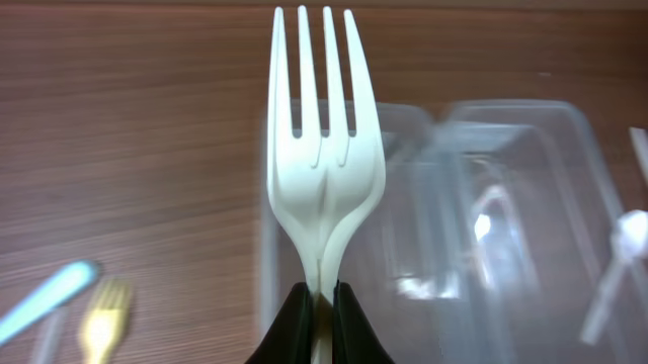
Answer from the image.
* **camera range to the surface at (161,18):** 35.3 cm.
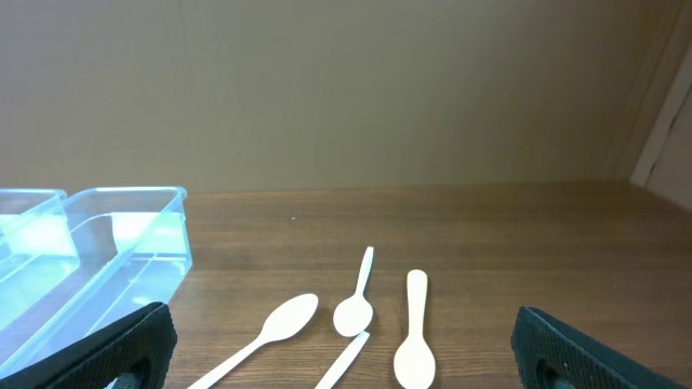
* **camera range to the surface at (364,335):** 32.7 cm.
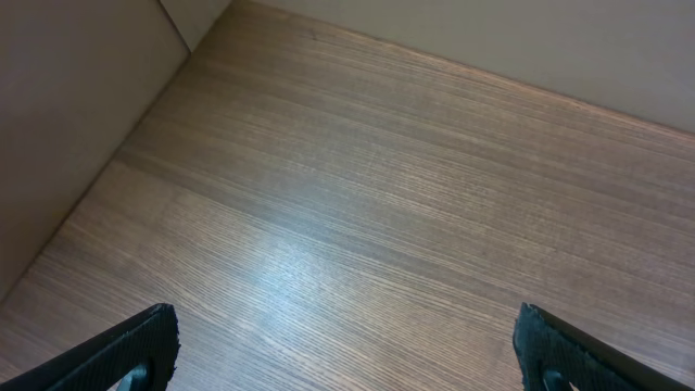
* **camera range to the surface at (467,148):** 38.6 cm.
